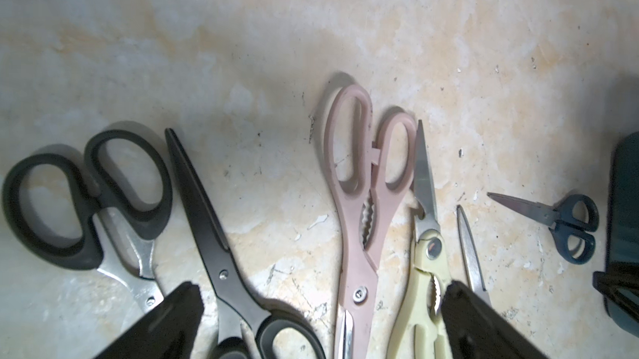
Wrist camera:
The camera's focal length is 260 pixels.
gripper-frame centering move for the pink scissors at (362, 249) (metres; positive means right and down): (0.022, 0.041)
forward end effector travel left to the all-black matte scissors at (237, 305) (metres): 0.025
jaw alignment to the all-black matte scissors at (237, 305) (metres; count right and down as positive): (-0.049, 0.045)
